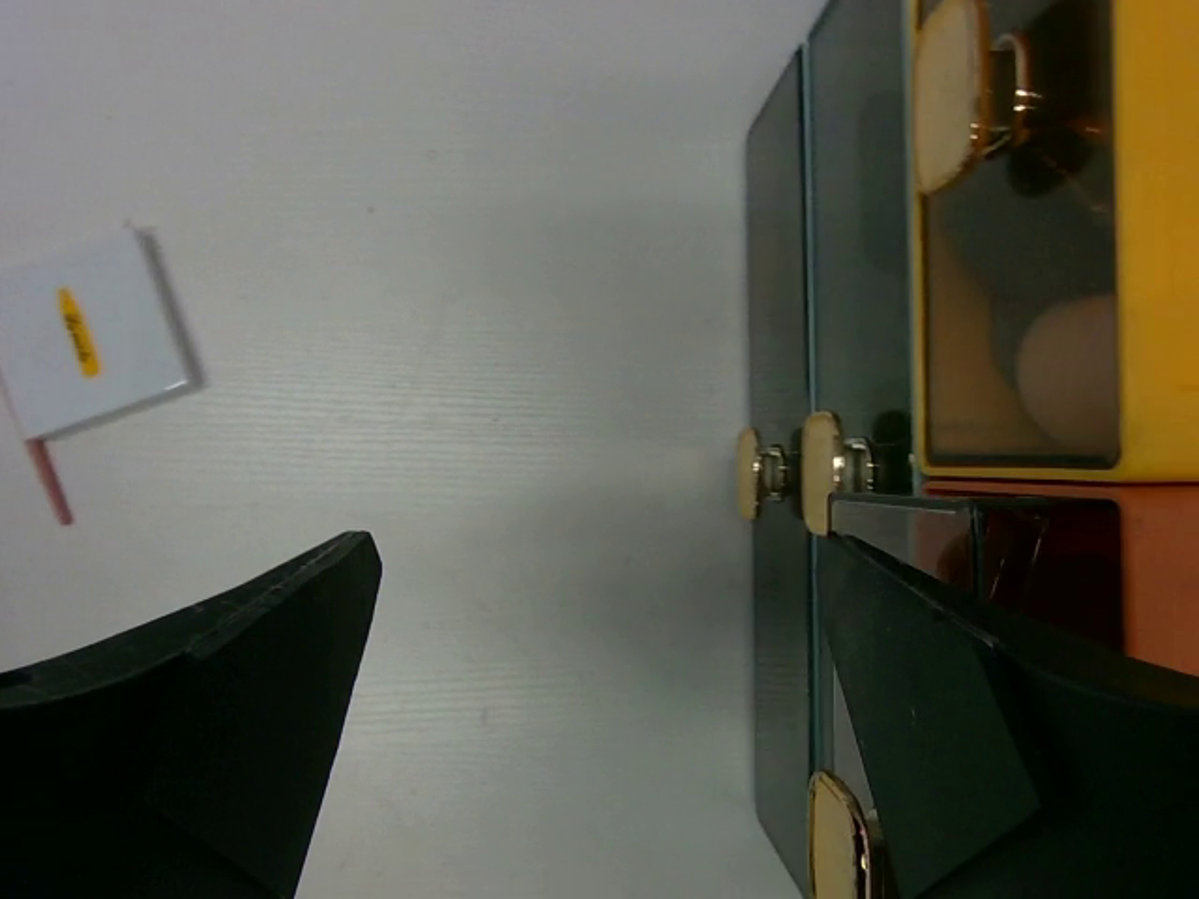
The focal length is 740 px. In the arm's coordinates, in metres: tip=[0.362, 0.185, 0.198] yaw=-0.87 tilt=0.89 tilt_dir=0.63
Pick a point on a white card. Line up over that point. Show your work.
White card: pixel (88, 345)
Spot straight below the gripper: (567, 503)
Error right in the picture ≈ -0.211 m
Error up in the picture ≈ 0.073 m
Picture right, in the arm's axes = (cos(yaw), sin(yaw)) = (cos(-0.87), sin(-0.87)) = (0.645, -0.764)
Picture up, in the arm's axes = (-sin(yaw), cos(yaw)) = (0.764, 0.645)
Move = error right · picture right + error up · picture up = -0.211 · (0.645, -0.764) + 0.073 · (0.764, 0.645) = (-0.080, 0.208) m
Goal = tip + move = (0.362, 0.185) + (-0.080, 0.208) = (0.282, 0.393) m
Length of the move = √((-0.080)² + 0.208²) = 0.223 m
Already lined up (within 0.02 m)? 0.223 ≥ 0.02, so no
